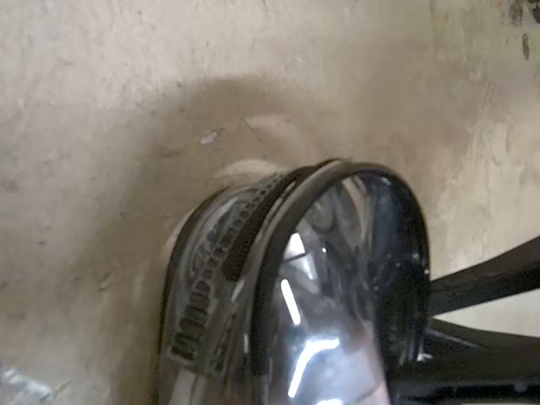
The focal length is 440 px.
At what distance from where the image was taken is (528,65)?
0.359m

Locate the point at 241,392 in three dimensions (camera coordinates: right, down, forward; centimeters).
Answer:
(-0.5, 3.3, 8.0)

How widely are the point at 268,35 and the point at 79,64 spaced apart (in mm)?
64

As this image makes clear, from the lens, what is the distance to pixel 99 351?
3.73 inches

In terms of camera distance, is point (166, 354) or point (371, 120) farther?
point (371, 120)

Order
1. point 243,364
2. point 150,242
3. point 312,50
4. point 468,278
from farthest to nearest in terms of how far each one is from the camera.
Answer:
point 312,50 > point 468,278 > point 150,242 > point 243,364

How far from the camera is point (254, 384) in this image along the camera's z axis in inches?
3.10

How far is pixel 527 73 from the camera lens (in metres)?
0.354

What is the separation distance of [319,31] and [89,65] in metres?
0.090

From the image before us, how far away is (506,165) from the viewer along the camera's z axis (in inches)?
12.09

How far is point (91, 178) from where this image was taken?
0.097 metres

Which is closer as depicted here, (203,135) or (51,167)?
(51,167)

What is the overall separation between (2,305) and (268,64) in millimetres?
98

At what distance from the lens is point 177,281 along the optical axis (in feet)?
0.335

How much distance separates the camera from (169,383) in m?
0.093

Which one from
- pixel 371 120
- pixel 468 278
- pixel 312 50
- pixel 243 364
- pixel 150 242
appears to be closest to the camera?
pixel 243 364

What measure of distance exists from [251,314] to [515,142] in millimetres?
306

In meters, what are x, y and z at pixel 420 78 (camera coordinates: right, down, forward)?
(0.071, -0.054, 0.219)

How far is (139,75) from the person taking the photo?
108 millimetres

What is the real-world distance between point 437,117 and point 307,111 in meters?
0.105

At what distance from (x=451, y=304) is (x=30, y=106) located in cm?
12.6

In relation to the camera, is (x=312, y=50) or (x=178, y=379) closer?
(x=178, y=379)

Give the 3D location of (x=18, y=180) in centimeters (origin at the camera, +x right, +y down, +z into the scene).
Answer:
(-5.0, -0.4, 8.7)
